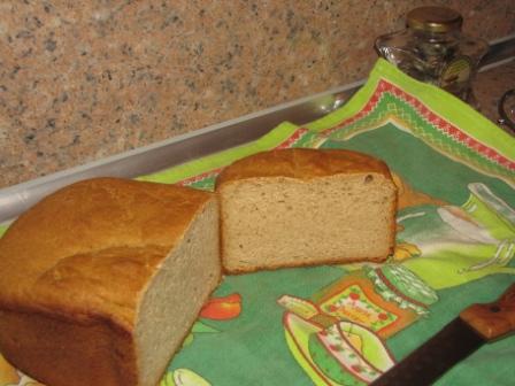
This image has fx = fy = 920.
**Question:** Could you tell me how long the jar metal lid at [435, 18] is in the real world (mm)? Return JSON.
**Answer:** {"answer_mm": 51}

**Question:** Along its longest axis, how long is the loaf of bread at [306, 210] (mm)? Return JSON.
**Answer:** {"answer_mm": 141}

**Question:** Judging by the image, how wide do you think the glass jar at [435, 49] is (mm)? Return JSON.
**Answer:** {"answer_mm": 98}

